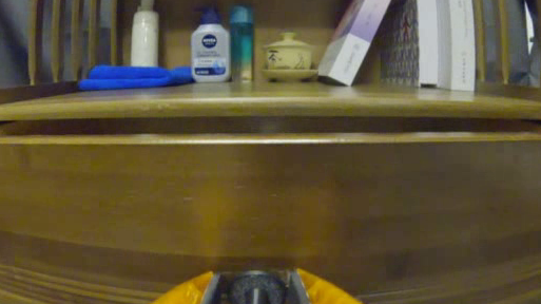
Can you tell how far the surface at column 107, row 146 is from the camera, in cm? 13.7
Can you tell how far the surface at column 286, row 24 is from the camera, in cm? 52.9
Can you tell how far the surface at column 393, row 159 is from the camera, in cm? 14.2
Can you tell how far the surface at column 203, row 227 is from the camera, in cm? 14.9
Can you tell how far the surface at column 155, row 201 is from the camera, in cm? 14.4
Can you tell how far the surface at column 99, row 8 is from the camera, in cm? 43.6
